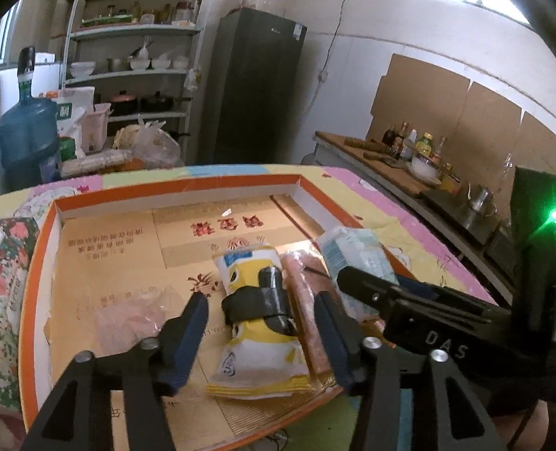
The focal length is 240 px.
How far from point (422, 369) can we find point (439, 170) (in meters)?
1.111

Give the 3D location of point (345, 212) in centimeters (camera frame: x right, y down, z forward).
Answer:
(7.5, -1.5, 25.7)

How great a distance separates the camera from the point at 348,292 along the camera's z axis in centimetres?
15.2

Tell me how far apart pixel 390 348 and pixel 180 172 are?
33.0cm

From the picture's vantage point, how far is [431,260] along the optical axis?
0.943 ft

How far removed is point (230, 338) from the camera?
0.464 feet

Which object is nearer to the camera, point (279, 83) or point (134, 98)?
point (134, 98)

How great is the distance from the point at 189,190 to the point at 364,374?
23.1 centimetres

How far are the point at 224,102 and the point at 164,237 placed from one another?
161.1 centimetres

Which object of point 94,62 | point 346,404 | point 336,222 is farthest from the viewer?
point 94,62

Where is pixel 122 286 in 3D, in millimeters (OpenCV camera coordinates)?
(-114, 44, 146)

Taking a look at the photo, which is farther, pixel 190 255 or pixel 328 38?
pixel 328 38

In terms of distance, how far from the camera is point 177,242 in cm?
19.9

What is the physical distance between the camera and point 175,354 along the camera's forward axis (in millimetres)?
65

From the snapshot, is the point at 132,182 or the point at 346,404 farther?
the point at 132,182

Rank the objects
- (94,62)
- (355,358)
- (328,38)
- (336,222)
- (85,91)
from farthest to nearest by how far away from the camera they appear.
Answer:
(328,38)
(94,62)
(85,91)
(336,222)
(355,358)

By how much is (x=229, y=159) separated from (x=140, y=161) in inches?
44.69

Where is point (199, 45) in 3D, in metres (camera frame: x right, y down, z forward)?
(-0.518, -1.273, 1.259)

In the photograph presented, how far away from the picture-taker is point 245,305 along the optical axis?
12.7 centimetres

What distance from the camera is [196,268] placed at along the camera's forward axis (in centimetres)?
18.1

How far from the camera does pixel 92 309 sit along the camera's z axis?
0.399 ft

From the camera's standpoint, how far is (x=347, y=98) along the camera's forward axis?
1.495 m

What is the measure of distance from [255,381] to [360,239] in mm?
122
